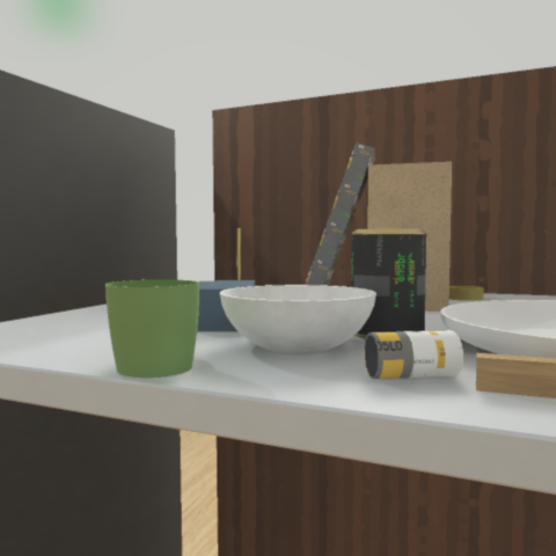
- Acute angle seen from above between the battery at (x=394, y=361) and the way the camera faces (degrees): 82°
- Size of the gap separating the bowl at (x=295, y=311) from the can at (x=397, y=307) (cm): 0.4 cm
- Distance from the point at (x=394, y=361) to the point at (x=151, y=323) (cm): 17.3 cm
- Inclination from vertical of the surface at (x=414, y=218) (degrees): 0°
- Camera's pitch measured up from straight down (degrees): 86°
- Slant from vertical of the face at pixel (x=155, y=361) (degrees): 9°
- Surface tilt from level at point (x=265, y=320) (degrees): 67°
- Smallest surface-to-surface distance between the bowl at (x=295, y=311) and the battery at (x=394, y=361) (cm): 4.0 cm
